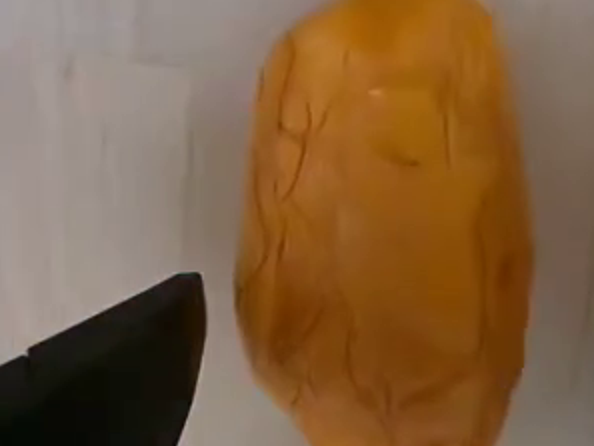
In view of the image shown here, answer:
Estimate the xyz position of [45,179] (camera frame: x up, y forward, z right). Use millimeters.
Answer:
(9, 139, -51)

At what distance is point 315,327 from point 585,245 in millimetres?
66

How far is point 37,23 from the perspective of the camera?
5.16 inches

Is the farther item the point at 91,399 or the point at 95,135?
the point at 95,135

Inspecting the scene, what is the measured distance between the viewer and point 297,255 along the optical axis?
0.10 meters

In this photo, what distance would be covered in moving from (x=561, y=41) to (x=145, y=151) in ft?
0.28

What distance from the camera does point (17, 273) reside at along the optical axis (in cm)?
14.5

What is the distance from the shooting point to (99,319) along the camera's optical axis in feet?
0.30

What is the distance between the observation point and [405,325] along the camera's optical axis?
102 millimetres

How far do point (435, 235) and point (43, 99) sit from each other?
0.09 m

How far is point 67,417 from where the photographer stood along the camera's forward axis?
0.236ft

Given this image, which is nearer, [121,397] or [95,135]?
[121,397]

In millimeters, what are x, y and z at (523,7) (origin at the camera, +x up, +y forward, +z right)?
(43, 122, 45)

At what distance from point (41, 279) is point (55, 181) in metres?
0.02

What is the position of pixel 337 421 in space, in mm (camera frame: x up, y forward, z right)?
(-33, 108, 7)

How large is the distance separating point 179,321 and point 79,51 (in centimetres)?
6.5

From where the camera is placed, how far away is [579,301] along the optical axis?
0.14 m

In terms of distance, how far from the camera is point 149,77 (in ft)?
0.43

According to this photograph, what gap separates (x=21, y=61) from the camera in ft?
0.44

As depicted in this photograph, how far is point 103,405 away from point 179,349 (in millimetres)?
20

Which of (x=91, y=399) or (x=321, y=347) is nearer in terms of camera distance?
(x=91, y=399)
